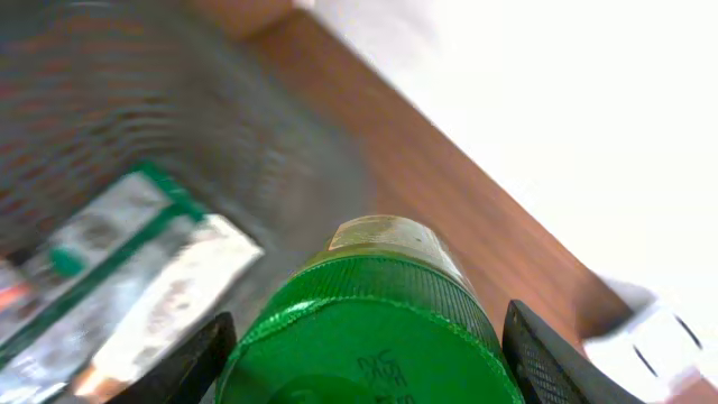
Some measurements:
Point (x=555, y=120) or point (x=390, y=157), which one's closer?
Point (x=555, y=120)
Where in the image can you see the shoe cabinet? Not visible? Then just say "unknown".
unknown
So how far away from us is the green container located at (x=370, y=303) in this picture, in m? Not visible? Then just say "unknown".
About 0.06 meters
